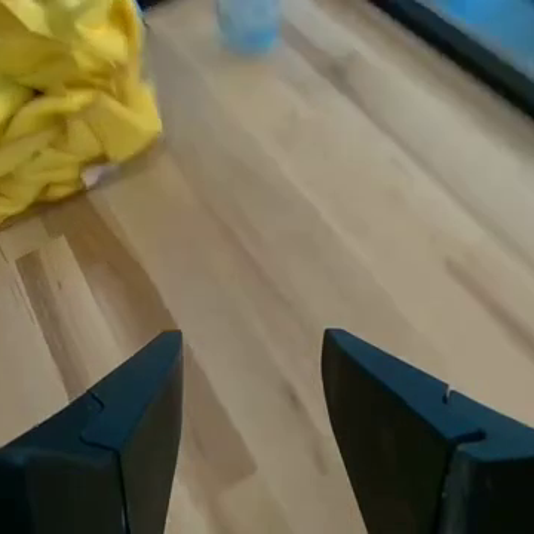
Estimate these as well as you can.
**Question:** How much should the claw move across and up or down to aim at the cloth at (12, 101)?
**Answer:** Left: 15.6 centimeters, up: 4.7 centimeters.

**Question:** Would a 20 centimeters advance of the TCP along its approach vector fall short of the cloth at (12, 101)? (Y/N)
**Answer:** Y.

